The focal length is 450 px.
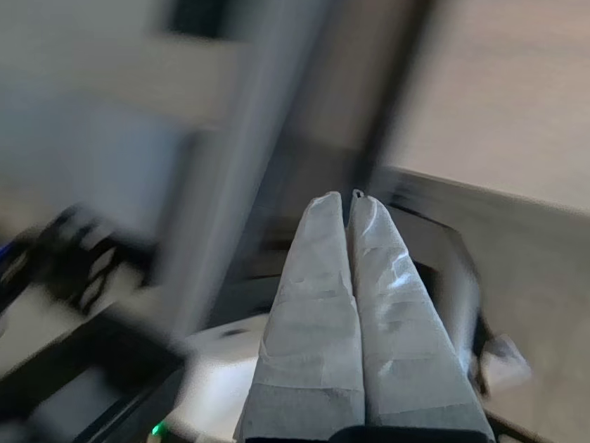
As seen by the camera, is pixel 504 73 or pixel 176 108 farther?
pixel 176 108

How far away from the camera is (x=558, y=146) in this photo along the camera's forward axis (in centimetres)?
41.4

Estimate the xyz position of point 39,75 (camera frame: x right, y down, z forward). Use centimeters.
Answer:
(-38.3, -21.8, 68.6)

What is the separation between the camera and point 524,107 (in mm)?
426

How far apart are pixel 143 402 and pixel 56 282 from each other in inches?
15.29

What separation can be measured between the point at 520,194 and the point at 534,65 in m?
0.12

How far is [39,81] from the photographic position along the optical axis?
0.69m

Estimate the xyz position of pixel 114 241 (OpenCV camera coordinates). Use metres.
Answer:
(-0.256, 0.029, 0.646)

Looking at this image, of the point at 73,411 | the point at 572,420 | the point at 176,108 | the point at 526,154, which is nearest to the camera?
the point at 73,411

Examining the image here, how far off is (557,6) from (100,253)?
2.015ft

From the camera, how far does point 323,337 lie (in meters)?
0.08

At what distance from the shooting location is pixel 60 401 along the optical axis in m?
0.30

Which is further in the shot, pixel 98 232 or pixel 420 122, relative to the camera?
pixel 98 232

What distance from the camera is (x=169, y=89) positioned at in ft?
1.92

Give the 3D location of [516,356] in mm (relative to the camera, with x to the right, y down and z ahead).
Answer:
(520, 316, 1046)

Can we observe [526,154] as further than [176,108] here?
No

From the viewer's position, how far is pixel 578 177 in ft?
1.34

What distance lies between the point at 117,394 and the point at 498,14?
0.47m

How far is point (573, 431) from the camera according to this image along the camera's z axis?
99.6cm

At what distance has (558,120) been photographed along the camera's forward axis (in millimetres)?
415

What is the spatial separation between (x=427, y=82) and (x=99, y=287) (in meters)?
0.51

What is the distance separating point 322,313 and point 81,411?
27.9 cm

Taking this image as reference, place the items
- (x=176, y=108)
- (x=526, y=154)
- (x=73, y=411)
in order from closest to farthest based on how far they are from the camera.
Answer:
(x=73, y=411)
(x=526, y=154)
(x=176, y=108)
